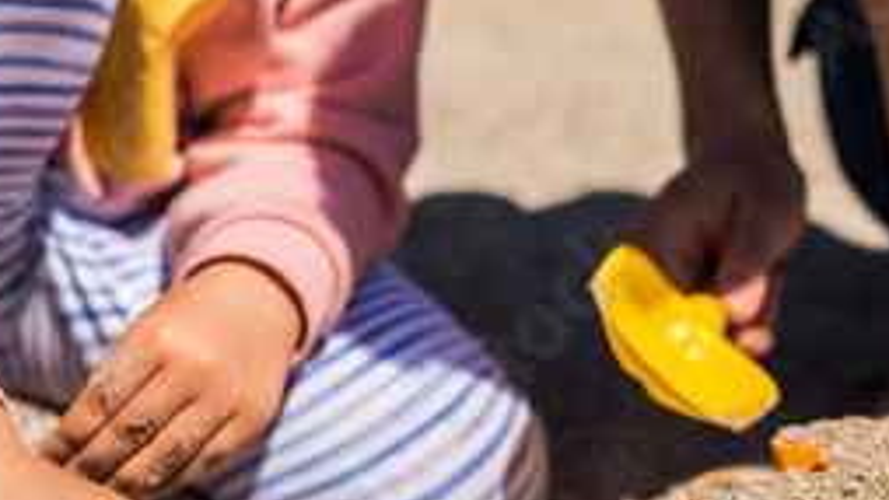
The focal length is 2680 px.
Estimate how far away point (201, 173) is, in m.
1.267
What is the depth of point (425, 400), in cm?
124.2
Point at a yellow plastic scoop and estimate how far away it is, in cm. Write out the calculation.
Location: (677, 344)
Edge pixels: (600, 267), (757, 421)
Size in the image = √((757 − 600)² + (421 − 267)²) = 220 px
Actual size ≈ 9.8 cm
Distance from the camera = focal length × actual size / size in the image = 2680 × 9.8 / 220 = 119.4 cm
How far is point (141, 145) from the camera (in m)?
1.226
